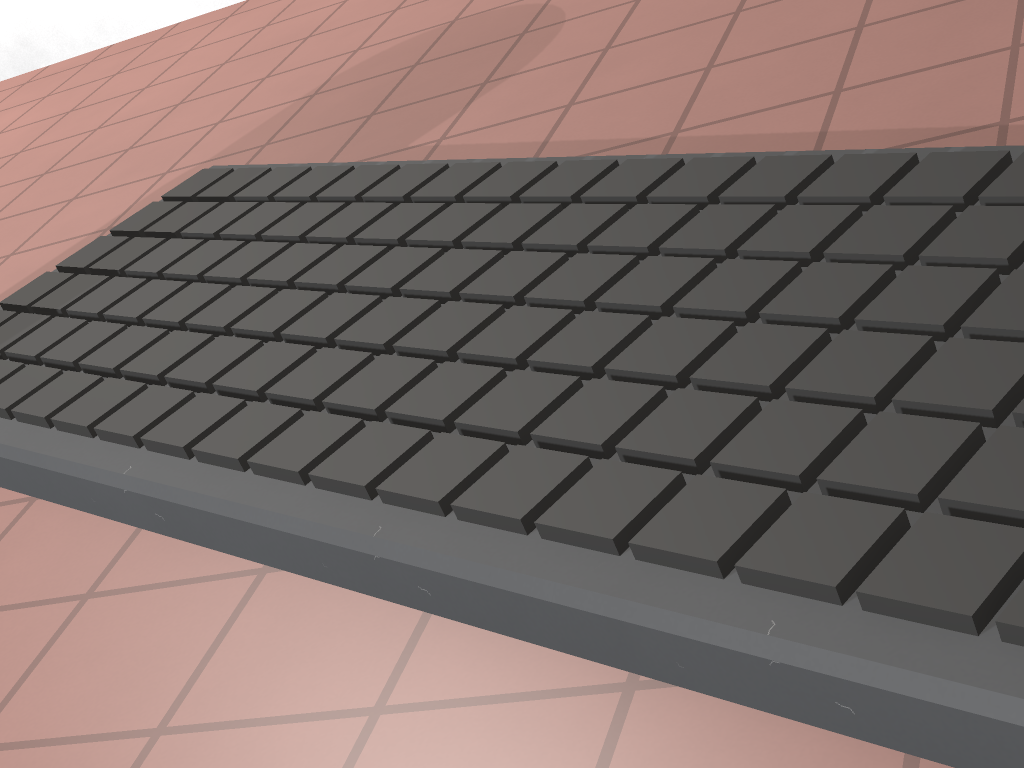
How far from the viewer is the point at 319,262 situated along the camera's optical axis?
37.9 cm

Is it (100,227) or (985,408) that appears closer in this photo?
(985,408)

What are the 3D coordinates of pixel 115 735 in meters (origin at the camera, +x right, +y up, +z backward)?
(-0.064, -0.057, -0.270)

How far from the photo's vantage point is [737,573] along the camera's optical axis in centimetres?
21.8

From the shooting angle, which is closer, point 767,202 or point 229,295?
point 767,202

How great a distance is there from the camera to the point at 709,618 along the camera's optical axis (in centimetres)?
21.2

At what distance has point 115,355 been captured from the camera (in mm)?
374

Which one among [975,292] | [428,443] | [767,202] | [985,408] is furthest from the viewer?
[767,202]

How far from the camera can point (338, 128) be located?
0.530 metres

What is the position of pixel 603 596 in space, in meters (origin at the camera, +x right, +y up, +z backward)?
(0.012, -0.029, -0.226)

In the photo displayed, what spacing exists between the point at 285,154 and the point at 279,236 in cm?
13.1

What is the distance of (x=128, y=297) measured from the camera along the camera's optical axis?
16.01 inches

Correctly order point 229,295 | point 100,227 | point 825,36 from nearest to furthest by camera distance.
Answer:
point 229,295 < point 825,36 < point 100,227

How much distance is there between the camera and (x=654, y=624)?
218 mm

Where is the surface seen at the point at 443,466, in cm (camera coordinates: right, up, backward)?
(-1.1, -1.3, -26.8)

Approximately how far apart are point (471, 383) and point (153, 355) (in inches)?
4.04

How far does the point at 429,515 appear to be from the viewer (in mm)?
263

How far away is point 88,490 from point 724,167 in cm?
14.3

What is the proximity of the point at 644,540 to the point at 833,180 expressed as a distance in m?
0.106

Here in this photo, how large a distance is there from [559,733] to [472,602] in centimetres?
2.9

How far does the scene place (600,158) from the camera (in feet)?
1.222

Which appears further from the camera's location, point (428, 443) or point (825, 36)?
point (825, 36)

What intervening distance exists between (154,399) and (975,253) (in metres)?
0.168
